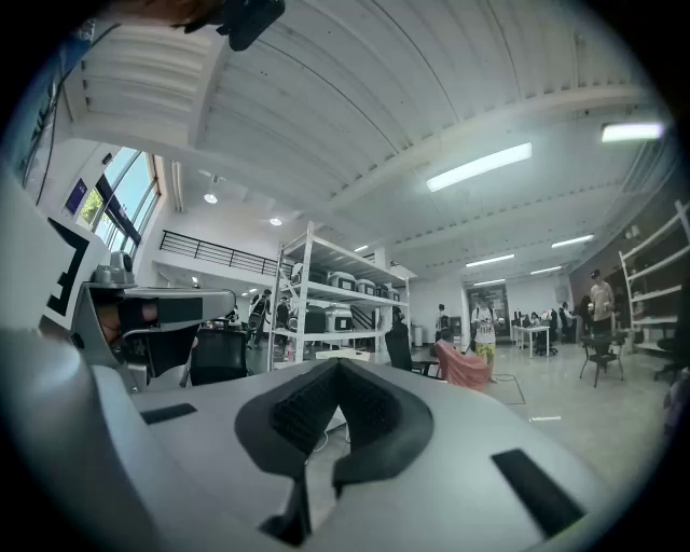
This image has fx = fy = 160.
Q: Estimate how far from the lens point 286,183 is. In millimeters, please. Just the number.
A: 1841
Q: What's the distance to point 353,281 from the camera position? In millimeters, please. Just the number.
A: 1817
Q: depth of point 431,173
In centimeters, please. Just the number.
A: 165.8
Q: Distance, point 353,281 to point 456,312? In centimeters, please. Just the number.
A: 468.4
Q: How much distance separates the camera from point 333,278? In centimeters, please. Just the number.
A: 172.8
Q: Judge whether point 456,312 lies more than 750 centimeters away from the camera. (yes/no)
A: no
